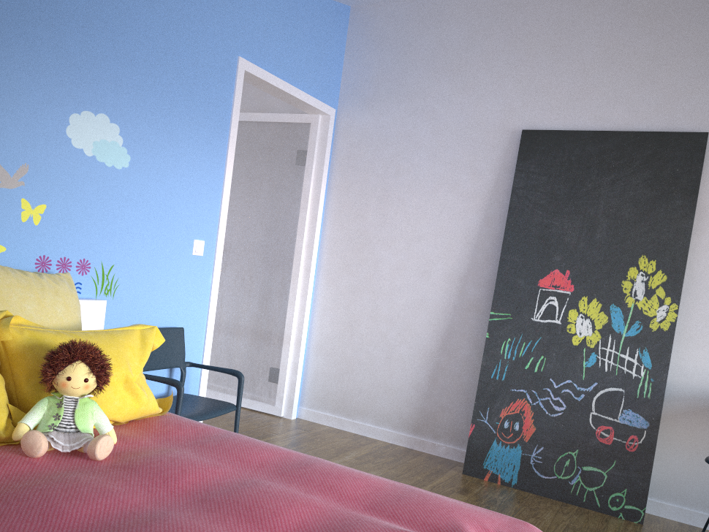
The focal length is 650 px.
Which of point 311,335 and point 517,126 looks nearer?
point 517,126

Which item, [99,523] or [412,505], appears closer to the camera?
[99,523]

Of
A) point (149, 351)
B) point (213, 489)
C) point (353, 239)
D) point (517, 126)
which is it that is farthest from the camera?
point (353, 239)

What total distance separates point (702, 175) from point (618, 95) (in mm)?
624

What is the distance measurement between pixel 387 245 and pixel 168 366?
166 centimetres

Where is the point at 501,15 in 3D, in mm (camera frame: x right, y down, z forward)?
(873, -1489, 3969)

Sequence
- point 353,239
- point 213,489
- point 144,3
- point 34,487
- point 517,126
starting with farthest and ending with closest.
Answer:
1. point 353,239
2. point 517,126
3. point 144,3
4. point 213,489
5. point 34,487

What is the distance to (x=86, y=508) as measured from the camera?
1.43 m

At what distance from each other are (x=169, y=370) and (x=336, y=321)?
136 cm

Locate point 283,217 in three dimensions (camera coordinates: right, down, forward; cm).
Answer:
(-49, -33, 448)

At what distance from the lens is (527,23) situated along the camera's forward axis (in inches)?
153

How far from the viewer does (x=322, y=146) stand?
4396 mm

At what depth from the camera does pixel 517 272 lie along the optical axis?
146 inches

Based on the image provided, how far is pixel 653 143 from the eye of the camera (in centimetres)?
348

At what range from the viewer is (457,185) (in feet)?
13.2

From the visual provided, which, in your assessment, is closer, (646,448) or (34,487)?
(34,487)

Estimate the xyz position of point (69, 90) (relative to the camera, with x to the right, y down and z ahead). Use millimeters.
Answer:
(-1154, -709, 2653)

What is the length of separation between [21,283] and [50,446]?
27.1 inches

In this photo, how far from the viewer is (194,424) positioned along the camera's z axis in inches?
89.2

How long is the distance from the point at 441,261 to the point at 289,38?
1617 millimetres

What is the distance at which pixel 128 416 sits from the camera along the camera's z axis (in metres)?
2.12

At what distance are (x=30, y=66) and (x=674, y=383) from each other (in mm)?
3339

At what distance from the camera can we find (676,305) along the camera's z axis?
3.30 meters
